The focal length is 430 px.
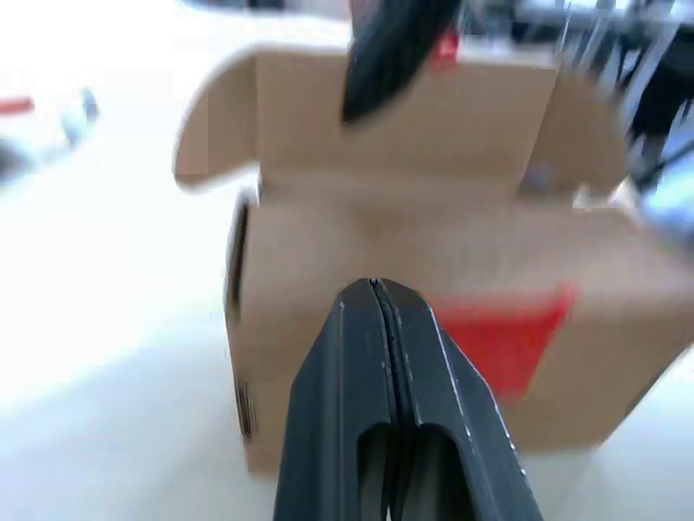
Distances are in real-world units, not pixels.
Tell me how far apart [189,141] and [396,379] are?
0.473ft

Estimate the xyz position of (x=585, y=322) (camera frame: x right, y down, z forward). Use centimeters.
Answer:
(6.5, 1.7, 11.4)

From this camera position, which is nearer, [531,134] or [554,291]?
[554,291]

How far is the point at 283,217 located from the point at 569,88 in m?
0.135

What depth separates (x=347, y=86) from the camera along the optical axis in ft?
0.495

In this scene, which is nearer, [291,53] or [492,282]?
[492,282]

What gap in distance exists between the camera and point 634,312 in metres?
0.114

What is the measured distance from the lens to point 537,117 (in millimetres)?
176

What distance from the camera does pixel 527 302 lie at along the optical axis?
0.108 metres

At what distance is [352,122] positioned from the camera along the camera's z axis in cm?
15.5

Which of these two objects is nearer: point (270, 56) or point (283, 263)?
point (283, 263)

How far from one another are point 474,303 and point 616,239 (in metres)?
0.057

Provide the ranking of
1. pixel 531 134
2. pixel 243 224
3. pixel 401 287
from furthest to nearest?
1. pixel 531 134
2. pixel 243 224
3. pixel 401 287

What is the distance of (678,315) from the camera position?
0.114 metres

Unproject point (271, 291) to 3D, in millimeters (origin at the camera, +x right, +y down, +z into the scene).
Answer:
(-18, 7, 103)

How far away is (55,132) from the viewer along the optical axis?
0.313m

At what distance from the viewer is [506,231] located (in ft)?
0.432

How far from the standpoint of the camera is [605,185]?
182mm

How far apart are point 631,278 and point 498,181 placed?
0.077m

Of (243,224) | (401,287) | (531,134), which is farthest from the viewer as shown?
(531,134)

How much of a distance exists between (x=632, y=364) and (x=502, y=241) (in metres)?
0.056

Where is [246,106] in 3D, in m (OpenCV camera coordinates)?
(-0.037, -0.059, 0.162)

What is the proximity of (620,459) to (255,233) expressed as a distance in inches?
6.42
